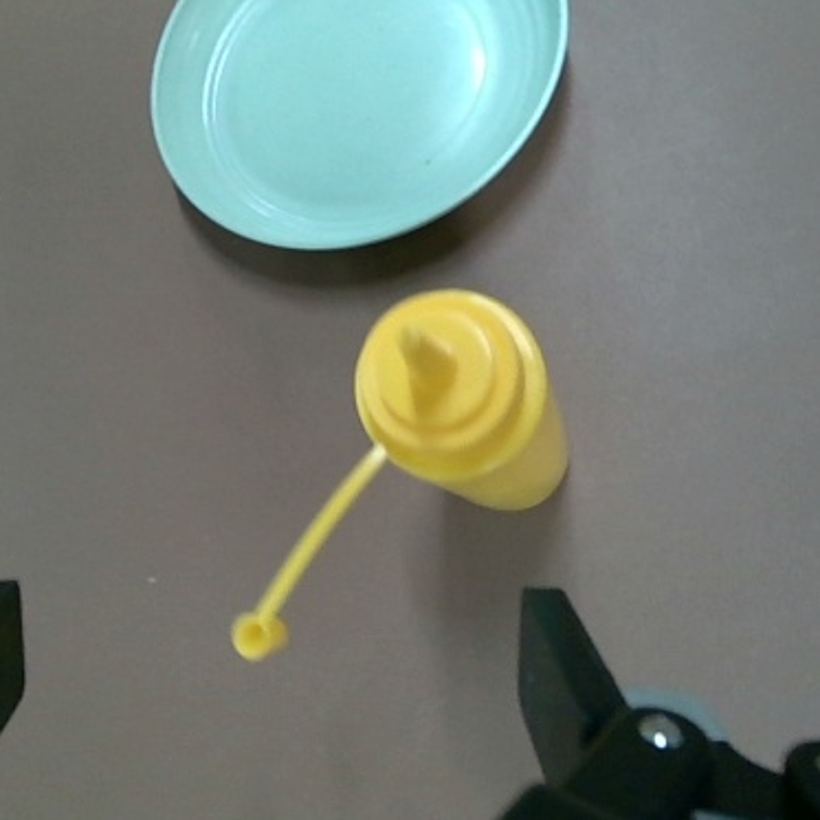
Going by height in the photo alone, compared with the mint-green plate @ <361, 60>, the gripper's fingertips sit lower.
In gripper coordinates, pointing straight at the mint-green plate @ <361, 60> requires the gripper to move up.
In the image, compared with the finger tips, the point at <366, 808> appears lower.
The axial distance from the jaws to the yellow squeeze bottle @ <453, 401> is 32 millimeters.
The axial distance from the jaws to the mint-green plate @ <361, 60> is 261 millimeters.
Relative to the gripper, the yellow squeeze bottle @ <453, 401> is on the right.
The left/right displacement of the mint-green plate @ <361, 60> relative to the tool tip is 26 millimeters right.
